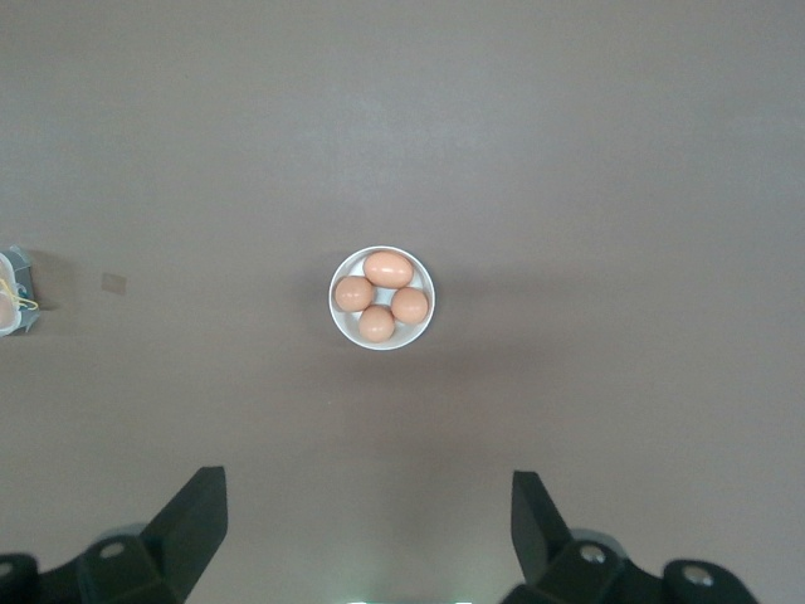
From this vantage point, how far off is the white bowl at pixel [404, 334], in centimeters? roughly 56.4 centimeters
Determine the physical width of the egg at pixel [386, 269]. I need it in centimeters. roughly 3.8 centimeters
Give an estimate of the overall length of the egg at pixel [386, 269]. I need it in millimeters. roughly 55 millimeters
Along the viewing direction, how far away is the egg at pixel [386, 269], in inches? roughly 21.4 inches
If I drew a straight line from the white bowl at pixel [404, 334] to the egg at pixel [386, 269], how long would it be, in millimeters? roughly 78 millimeters
